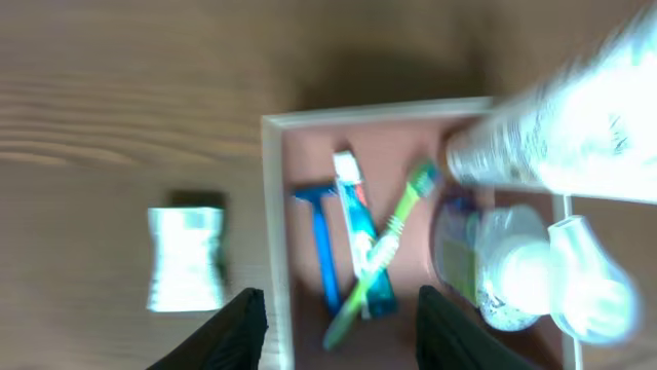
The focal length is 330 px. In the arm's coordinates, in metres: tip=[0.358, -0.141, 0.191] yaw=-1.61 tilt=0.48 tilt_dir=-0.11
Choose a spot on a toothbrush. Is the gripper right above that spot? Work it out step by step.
Toothbrush: pixel (423, 178)
Spot straight below the gripper: (320, 227)
Error right in the picture ≈ 0.092 m
Error up in the picture ≈ 0.046 m
Picture right, in the arm's axes = (cos(yaw), sin(yaw)) = (cos(-1.61), sin(-1.61)) = (-0.039, -0.999)
Picture up, in the arm's axes = (-sin(yaw), cos(yaw)) = (0.999, -0.039)
Move = error right · picture right + error up · picture up = 0.092 · (-0.039, -0.999) + 0.046 · (0.999, -0.039) = (0.042, -0.094) m
New position = tip + move = (0.358, -0.141) + (0.042, -0.094) = (0.400, -0.235) m
Length of the move = √(0.042² + (-0.094)²) = 0.103 m
Lined up (within 0.02 m)? 0.103 ≥ 0.02, so no
